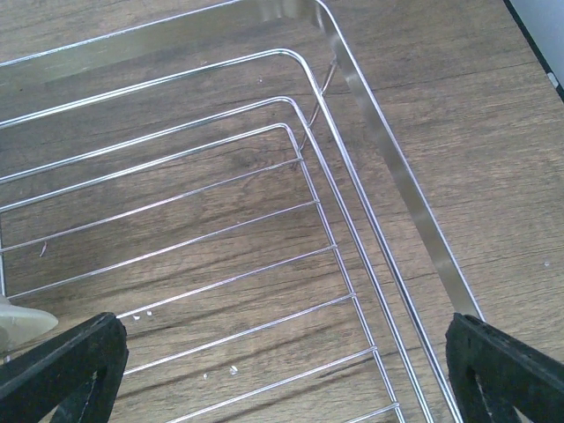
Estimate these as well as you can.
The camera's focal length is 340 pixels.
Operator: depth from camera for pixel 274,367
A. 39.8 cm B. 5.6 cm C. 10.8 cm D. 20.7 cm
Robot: D. 20.7 cm
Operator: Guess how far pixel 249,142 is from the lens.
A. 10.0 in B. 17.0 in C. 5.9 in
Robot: A. 10.0 in
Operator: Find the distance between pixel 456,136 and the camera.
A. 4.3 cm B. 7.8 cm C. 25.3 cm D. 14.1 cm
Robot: C. 25.3 cm
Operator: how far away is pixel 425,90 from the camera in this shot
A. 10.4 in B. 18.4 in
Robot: A. 10.4 in
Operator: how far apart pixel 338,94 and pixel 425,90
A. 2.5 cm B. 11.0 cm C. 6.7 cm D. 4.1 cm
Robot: C. 6.7 cm
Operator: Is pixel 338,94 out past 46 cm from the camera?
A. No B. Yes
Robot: A. No
